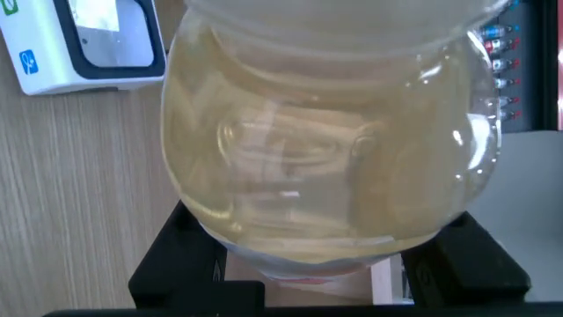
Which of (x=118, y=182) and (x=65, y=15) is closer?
(x=65, y=15)

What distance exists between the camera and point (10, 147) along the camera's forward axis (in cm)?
25.0

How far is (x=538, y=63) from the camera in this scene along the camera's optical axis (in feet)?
5.375

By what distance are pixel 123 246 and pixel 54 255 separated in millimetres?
74

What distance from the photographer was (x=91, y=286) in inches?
11.92

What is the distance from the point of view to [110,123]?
333mm

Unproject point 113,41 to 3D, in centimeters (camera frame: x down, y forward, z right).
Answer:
(-10.8, 26.9, -15.8)

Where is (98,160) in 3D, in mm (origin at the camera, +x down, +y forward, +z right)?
(6, 318, -204)

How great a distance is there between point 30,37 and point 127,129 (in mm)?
140

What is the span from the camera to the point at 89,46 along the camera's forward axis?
251 millimetres

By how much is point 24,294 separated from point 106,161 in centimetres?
14.2

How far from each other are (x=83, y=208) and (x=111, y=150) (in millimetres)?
72

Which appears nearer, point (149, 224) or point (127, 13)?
point (127, 13)

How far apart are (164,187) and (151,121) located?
94 millimetres

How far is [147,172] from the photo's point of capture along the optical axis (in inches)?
14.87

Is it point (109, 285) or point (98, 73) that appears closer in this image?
point (98, 73)

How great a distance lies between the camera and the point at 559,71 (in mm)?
1573

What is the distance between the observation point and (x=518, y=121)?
1.843 m

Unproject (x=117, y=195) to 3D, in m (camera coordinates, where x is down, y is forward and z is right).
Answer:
(0.048, 0.337, -0.193)

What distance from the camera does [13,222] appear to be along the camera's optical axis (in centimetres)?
24.7

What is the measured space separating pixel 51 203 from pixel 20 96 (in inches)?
4.05
